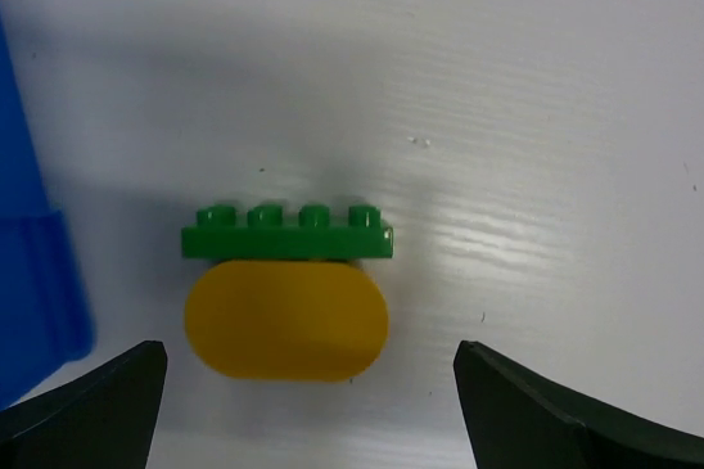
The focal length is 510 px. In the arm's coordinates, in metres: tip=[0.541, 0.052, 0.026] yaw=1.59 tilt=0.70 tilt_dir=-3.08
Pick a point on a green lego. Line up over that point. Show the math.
Green lego: at (312, 234)
Where the gripper would land: (308, 350)
Offset right in the picture ≈ 0.001 m
Offset up in the picture ≈ 0.035 m
Picture right, in the arm's axes = (cos(yaw), sin(yaw)) = (cos(1.59), sin(1.59)) = (-0.019, 1.000)
Picture up, in the arm's axes = (-sin(yaw), cos(yaw)) = (-1.000, -0.019)
Move = offset right × picture right + offset up × picture up = 0.001 × (-0.019, 1.000) + 0.035 × (-1.000, -0.019) = (-0.035, 0.000) m
Target = tip + move = (0.541, 0.052) + (-0.035, 0.000) = (0.506, 0.052) m
Distance to move = √((-0.035)² + 0.000²) = 0.035 m
Lined up already (within 0.02 m)? 0.035 ≥ 0.02, so no
